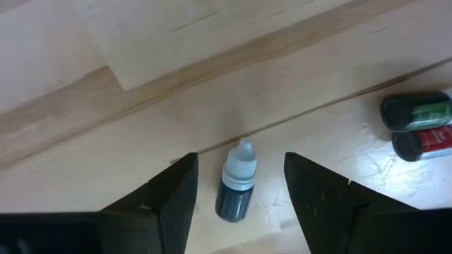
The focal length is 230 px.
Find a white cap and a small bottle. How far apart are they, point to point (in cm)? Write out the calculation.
White cap: pixel (239, 168), depth: about 11.6 cm
Small bottle: pixel (236, 187), depth: about 11.8 cm
Gap across the image: about 1.0 cm
Depth gap = 11.8 - 11.6 = 0.2 cm
Total distance = sqrt(gap across the image^2 + depth gap^2) = sqrt(1.0^2 + 0.2^2) = 1.0 cm
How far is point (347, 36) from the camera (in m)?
0.103
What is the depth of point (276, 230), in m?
0.165
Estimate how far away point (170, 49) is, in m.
0.098
